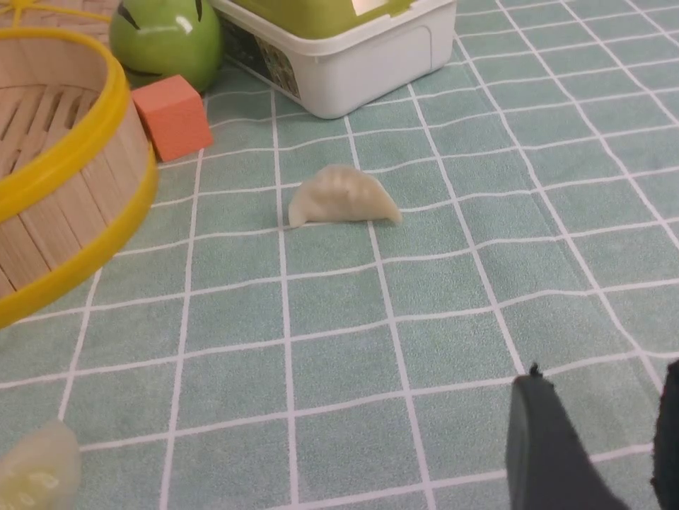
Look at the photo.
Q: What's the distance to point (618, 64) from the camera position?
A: Around 431 mm.
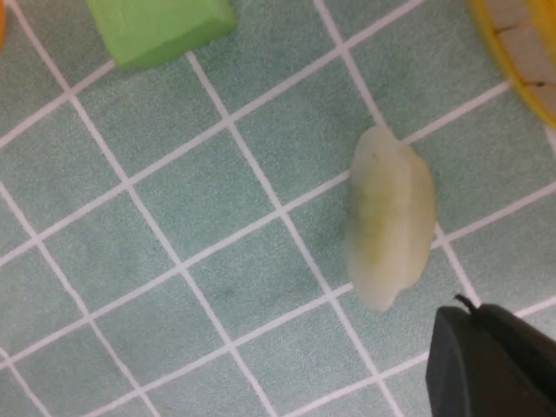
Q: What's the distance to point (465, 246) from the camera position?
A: Around 203 mm.
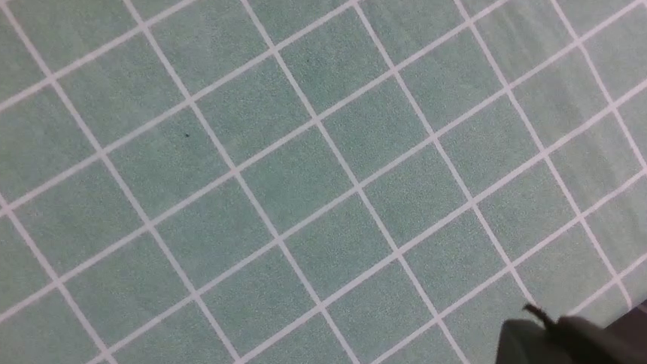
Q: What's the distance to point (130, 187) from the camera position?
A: Around 315 mm.
